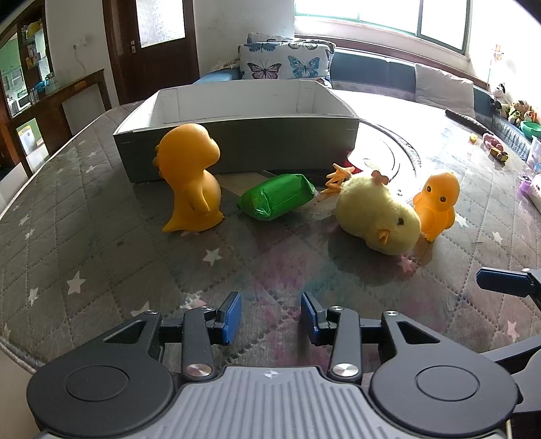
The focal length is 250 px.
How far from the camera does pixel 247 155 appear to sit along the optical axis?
26.8 cm

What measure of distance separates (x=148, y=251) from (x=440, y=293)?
0.25 metres

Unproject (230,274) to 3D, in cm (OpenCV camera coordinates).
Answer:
(-3.2, 2.8, 19.0)

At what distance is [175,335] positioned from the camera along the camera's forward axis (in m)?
0.09

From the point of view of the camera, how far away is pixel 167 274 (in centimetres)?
18.9

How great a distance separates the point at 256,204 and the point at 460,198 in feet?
0.87

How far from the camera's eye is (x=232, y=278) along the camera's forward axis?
188 millimetres

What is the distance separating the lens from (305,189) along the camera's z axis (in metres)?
0.21

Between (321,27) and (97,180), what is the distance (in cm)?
252.4

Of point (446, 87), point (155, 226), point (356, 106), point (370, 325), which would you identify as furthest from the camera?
point (446, 87)

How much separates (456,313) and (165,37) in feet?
8.88

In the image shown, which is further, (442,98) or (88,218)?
(442,98)

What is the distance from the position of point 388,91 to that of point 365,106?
1.53 m

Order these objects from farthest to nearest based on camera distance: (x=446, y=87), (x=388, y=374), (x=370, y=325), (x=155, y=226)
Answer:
(x=446, y=87) > (x=155, y=226) > (x=370, y=325) > (x=388, y=374)

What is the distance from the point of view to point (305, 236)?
216 millimetres

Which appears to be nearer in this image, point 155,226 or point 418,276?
point 418,276

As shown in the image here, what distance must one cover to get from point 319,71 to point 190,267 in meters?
1.66

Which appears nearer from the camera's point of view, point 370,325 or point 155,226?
point 370,325

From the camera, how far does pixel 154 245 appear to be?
0.689ft

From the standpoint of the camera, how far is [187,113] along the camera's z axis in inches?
15.13

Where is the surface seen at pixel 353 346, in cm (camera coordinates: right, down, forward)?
(2.6, 3.6, 7.4)

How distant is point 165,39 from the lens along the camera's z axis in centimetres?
164.0

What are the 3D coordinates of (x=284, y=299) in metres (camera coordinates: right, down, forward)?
(0.008, 0.044, 0.175)
